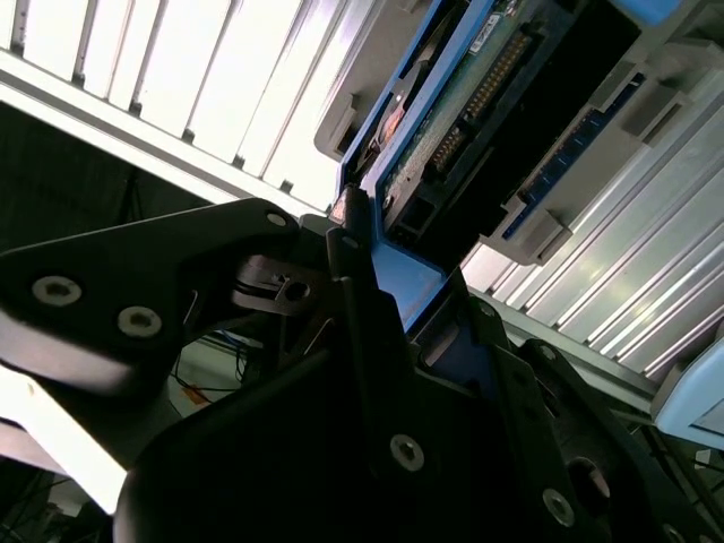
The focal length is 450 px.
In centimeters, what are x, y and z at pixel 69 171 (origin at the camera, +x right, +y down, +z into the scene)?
(-77.5, -25.7, 118.1)

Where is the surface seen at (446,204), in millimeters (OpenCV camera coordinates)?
(26, -19, 136)

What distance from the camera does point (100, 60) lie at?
11.85 inches

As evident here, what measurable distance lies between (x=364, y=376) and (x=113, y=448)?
4.0cm

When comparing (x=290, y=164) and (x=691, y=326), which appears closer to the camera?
(x=290, y=164)

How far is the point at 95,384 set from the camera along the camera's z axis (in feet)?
0.224

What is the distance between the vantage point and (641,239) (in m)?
0.366

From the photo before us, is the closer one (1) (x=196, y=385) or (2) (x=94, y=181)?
(2) (x=94, y=181)

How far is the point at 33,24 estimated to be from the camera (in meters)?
0.290

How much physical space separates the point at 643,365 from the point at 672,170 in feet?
0.682

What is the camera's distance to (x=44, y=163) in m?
1.173

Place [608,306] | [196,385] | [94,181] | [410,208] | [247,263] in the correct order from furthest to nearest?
1. [196,385]
2. [94,181]
3. [608,306]
4. [410,208]
5. [247,263]

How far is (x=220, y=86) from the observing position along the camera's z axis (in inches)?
12.18

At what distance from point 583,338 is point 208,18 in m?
0.408

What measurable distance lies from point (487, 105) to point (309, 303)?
7.5cm

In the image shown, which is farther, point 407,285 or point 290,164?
point 290,164

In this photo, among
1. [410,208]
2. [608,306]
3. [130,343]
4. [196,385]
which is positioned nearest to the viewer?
[130,343]

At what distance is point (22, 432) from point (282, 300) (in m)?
0.058

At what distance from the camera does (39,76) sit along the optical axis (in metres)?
0.306

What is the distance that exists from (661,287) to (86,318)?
0.446 metres

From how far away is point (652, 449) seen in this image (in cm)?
151.6

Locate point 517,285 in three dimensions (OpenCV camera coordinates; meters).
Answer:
(0.138, 0.016, 0.393)

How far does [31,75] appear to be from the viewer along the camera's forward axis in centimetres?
30.6
